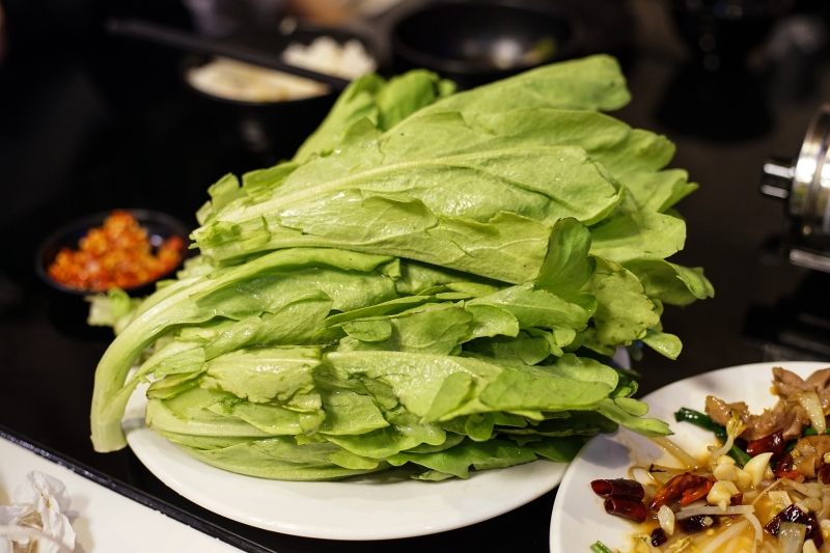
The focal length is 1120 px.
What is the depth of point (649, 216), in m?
0.562
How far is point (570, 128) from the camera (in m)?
0.576
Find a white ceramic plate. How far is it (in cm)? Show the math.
Pixel: (338, 498)
Edges: (136, 454), (550, 489)
Size in pixels = √((550 − 136)² + (489 − 454)²) = 415 px
Actual size ≈ 19.7 cm
Distance = focal length × actual size ÷ size in pixels = 1120 × 19.7 ÷ 415 = 53.2 cm
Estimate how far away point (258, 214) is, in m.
0.551
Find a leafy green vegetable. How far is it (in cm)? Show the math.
Pixel: (418, 289)
Edges: (91, 414), (693, 186)
Size in pixels = √((693 − 91)² + (414 − 186)²) = 644 px
Actual size ≈ 30.9 cm
Distance = focal length × actual size ÷ size in pixels = 1120 × 30.9 ÷ 644 = 53.7 cm
